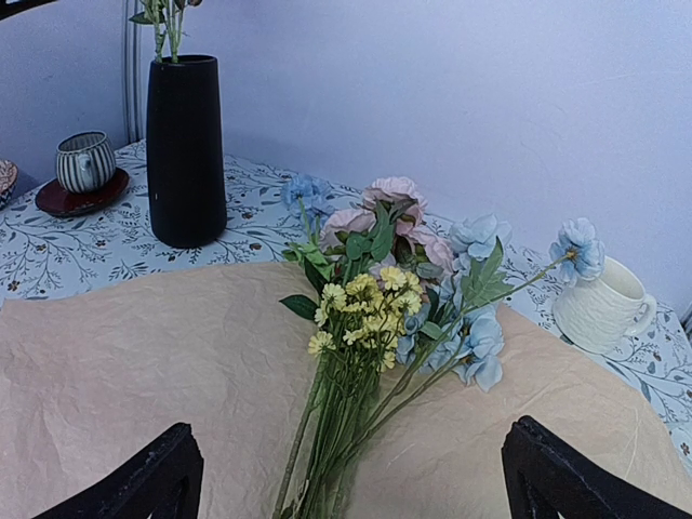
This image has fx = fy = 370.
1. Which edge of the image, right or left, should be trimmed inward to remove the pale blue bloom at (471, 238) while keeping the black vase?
Right.
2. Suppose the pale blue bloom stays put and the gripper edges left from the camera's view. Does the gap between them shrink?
No.
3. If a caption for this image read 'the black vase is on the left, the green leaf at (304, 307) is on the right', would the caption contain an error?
No.
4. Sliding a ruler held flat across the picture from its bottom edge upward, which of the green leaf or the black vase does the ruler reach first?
The green leaf.
